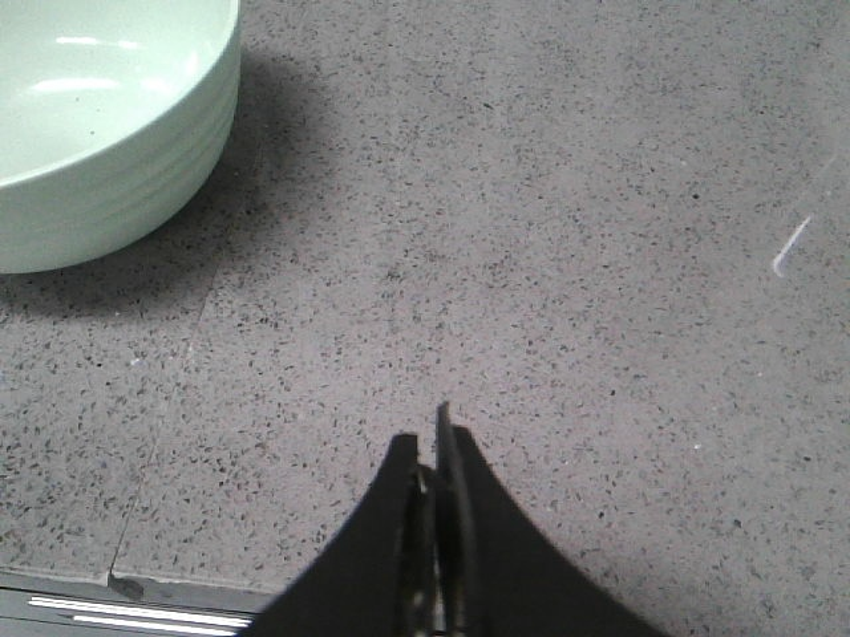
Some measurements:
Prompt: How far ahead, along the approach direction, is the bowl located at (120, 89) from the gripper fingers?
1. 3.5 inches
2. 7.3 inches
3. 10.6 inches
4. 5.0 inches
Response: 3

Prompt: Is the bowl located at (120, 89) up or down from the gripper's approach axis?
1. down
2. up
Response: 2

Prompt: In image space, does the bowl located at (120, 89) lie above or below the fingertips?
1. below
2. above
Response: 2

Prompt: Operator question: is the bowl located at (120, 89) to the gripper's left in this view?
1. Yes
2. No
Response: 1

